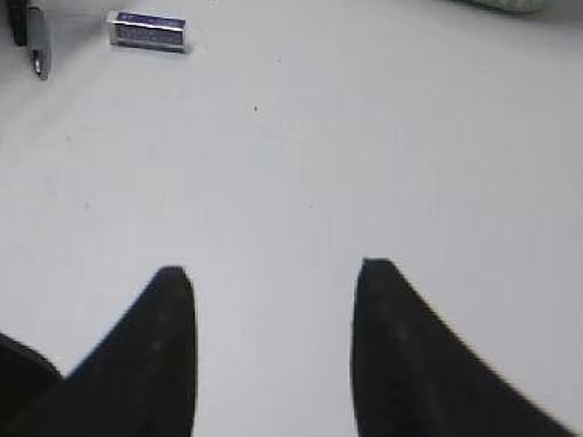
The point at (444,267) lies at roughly 385 millimeters from the camera.
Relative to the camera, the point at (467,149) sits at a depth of 431 millimeters.
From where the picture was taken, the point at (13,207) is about 392 millimeters away.
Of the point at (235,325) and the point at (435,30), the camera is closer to the point at (235,325).
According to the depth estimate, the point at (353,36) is 481 millimeters from the camera.
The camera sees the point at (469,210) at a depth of 406 millimeters.
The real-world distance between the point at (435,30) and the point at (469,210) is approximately 145 millimeters.
